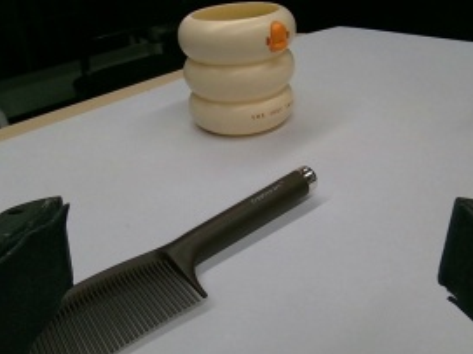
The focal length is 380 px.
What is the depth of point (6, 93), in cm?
148.9
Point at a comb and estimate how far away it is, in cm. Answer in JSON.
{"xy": [121, 302], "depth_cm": 19.9}
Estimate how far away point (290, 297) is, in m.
0.201
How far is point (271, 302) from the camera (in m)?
0.199
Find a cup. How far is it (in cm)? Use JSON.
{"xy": [234, 35], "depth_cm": 29.7}
